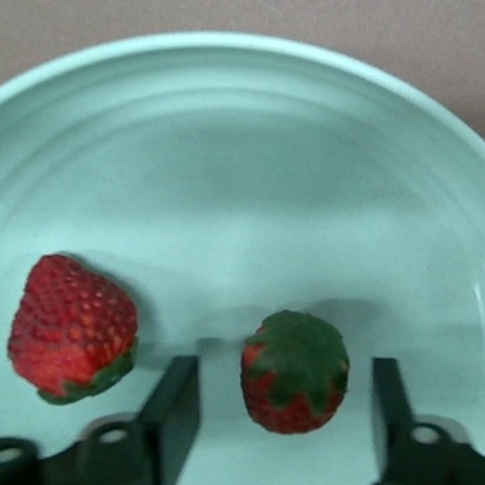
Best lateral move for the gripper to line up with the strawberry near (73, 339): left.
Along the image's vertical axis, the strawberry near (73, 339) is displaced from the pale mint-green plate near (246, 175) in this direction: down.
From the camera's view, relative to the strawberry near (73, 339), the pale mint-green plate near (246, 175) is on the right.
